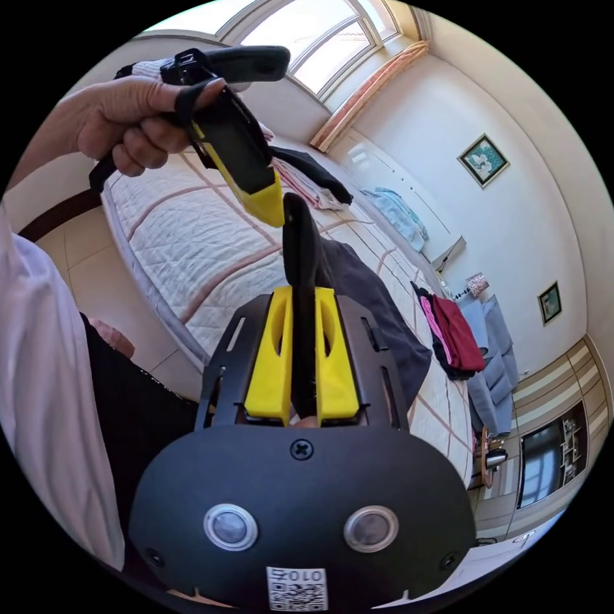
Input: In this image, is the point at 352,153 over 1000 mm away from the camera? (Y/N)
Output: Y
Input: In this image, is the point at 175,203 over 100 mm away from the camera? (Y/N)
Output: Y
Input: In this image, is the point at 180,270 over 130 mm away from the camera? (Y/N)
Output: Y
Input: In this image, is the point at 245,264 over 560 mm away from the camera? (Y/N)
Output: N
Input: In this image, is the point at 219,223 over 100 mm away from the camera? (Y/N)
Output: Y
Input: In this image, is the point at 384,251 over 1100 mm away from the camera? (Y/N)
Output: N
